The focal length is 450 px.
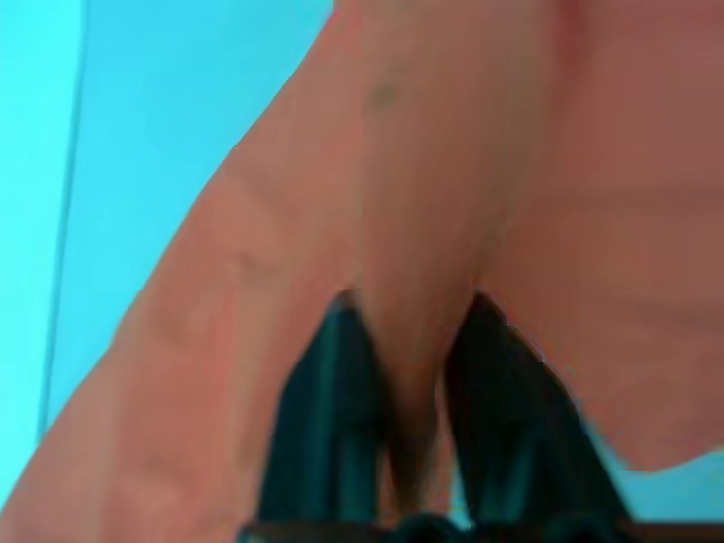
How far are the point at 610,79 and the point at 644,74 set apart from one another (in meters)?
0.012

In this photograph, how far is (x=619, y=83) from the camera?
0.165 m

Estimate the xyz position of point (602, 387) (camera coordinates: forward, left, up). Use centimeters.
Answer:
(15.4, -8.4, -4.1)

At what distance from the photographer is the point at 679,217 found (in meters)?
0.162

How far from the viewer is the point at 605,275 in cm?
16.4

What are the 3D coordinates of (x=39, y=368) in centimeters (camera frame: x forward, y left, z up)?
(26.1, 19.0, -5.8)

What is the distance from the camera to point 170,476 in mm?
195

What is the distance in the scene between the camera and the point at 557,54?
0.525 feet

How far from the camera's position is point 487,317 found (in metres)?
0.072

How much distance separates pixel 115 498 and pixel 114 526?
12 millimetres

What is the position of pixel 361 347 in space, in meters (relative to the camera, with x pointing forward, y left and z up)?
(0.066, 0.000, -0.011)

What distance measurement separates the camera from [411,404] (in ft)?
0.228

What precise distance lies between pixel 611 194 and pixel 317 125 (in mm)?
115

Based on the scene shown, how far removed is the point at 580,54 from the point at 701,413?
5.25 inches

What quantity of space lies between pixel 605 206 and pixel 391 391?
0.136m

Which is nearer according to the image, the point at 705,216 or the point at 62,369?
the point at 705,216

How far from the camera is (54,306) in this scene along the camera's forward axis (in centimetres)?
26.9

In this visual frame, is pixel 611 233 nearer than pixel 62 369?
Yes

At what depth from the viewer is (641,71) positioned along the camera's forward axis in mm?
164

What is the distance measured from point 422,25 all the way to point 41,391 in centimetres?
27.4
